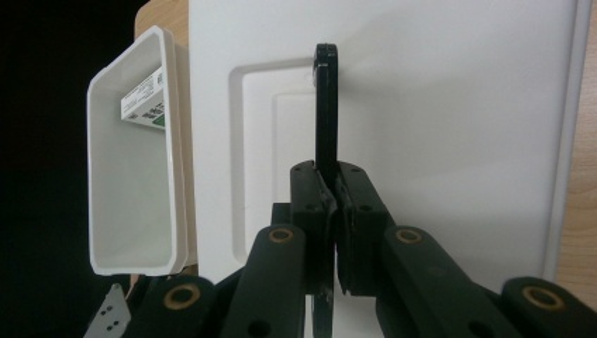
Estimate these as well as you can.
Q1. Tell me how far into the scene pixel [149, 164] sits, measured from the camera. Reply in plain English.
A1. Maybe 0.425 m.

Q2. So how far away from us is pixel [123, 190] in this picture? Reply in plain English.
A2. Pixel [123, 190] sits about 0.390 m away.

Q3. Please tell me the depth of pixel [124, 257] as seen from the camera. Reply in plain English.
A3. Around 0.361 m.

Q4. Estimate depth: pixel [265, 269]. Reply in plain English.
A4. Somewhere near 0.061 m.

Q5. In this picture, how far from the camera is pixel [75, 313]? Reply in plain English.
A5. Somewhere near 1.014 m.

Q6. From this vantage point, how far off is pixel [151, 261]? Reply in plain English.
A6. Somewhere near 0.337 m.

